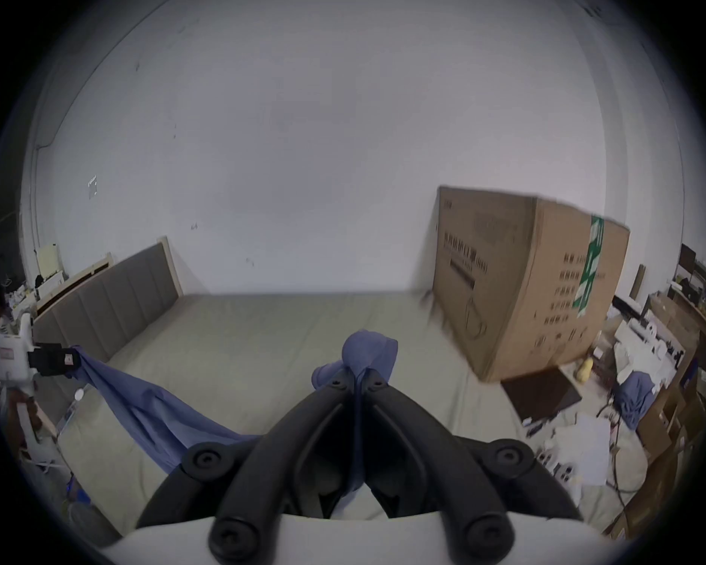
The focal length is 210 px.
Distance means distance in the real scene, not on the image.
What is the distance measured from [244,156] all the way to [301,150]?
0.290 meters

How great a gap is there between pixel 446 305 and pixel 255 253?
937 millimetres

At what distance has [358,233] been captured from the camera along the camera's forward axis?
0.947 metres

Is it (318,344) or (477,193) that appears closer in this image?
(477,193)

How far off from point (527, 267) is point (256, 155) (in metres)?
1.086

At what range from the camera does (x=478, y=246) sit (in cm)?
55.9

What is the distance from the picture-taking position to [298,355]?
64.8 cm

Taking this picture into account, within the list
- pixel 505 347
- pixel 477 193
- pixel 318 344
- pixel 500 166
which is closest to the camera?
pixel 505 347

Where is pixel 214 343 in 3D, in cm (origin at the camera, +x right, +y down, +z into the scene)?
(-53.1, 23.3, 69.2)

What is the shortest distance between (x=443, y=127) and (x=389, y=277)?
0.749 meters

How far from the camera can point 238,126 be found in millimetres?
742

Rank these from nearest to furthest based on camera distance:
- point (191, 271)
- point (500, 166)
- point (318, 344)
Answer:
point (318, 344), point (500, 166), point (191, 271)

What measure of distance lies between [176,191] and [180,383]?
3.391 feet

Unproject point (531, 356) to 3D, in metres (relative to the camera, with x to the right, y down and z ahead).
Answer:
(0.511, 0.212, 0.446)

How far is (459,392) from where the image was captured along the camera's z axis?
480 millimetres

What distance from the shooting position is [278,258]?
3.337 feet

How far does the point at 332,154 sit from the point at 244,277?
0.772 m

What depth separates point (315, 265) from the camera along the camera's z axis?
102.1 cm

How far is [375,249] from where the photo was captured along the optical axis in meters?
0.973

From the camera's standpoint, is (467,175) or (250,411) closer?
(250,411)

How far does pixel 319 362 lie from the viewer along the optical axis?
0.622 metres

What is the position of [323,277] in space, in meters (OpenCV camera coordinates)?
(-0.144, -0.025, 1.045)

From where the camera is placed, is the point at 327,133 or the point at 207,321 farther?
the point at 207,321
